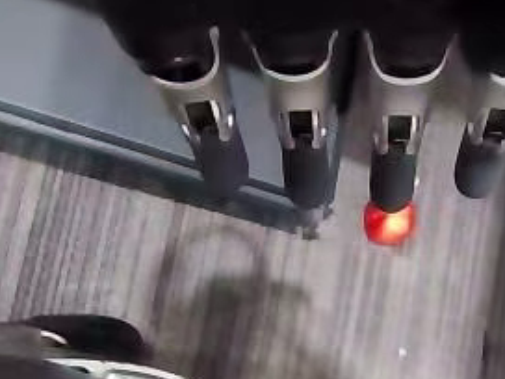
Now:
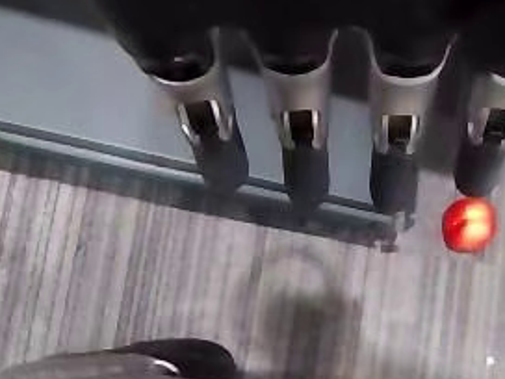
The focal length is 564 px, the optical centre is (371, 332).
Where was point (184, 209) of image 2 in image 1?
[95, 178]
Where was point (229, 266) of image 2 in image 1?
[141, 242]
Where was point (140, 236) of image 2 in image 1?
[44, 204]
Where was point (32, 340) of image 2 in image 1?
out of view
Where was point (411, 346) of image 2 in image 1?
[327, 333]
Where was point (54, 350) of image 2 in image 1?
out of view
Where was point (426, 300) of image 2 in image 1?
[343, 289]
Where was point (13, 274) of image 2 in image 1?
out of view
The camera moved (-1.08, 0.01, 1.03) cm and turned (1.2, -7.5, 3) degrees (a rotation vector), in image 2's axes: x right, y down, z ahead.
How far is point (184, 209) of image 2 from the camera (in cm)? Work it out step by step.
In image 1: (95, 178)
Lens distortion: small
Without the rotation = (95, 178) rotated by (-1.2, 7.5, -3) degrees = (176, 210)
Disparity in x = 176 − 184 = -8 px, too small to triangulate
Depth ≈ 57.0 cm
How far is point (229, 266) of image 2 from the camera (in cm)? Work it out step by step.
In image 1: (141, 242)
Lens distortion: small
Without the rotation = (141, 242) rotated by (-1.2, 7.5, -3) degrees = (220, 267)
Disparity in x = 220 − 229 = -9 px, too small to triangulate
Depth ≈ 57.7 cm
